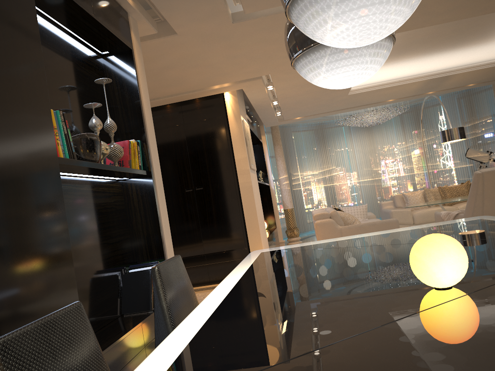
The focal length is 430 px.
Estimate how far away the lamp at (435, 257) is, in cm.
99.7
